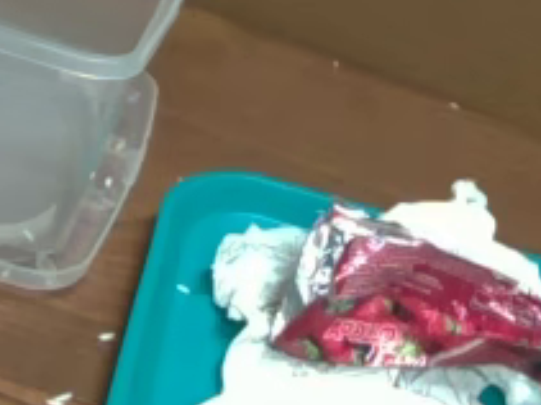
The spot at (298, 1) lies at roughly 24in from the camera.
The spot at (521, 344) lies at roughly 13in from the camera.
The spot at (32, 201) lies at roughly 13in from the camera.
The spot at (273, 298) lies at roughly 14in from the camera.
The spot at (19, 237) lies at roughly 14in from the camera.
